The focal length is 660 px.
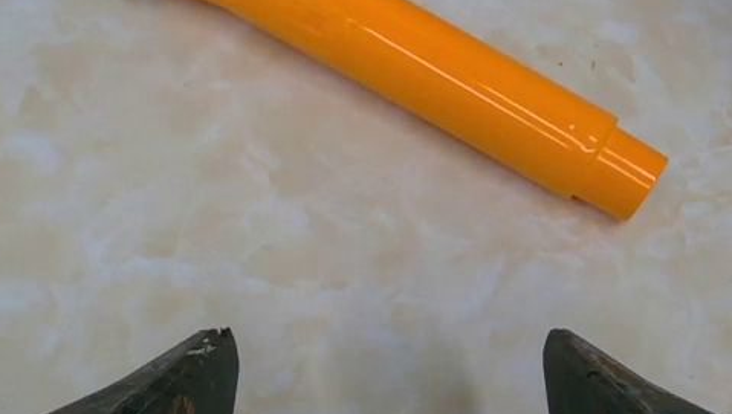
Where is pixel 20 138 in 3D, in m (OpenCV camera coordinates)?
(-0.121, -0.024, 0.241)

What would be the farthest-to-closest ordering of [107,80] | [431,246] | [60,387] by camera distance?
[107,80] → [431,246] → [60,387]

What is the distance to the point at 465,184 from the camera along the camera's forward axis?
23.2cm

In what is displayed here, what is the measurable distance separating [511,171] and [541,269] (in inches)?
1.56

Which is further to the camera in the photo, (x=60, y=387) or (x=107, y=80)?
(x=107, y=80)

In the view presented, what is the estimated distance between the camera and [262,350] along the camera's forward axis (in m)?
0.199

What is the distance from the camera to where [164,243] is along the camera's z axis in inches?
8.61

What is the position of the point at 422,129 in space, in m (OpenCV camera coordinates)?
(0.021, -0.028, 0.244)

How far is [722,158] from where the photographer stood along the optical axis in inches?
9.41

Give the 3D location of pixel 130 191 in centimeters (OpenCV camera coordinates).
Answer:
(-7.9, -0.5, 23.0)

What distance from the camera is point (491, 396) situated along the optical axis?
0.191m

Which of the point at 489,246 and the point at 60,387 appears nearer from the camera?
the point at 60,387

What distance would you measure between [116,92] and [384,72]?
0.101m

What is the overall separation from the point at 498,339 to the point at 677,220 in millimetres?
80

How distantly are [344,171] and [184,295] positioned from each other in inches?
2.70

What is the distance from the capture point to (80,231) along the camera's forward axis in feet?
0.727

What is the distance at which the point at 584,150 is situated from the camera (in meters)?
0.208

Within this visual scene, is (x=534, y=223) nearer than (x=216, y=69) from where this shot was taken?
Yes

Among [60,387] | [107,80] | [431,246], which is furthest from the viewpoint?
[107,80]

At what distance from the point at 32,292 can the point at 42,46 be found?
10.6 cm

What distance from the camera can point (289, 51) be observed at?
0.867 ft

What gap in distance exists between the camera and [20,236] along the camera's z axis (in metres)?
0.221

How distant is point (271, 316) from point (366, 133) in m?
0.077
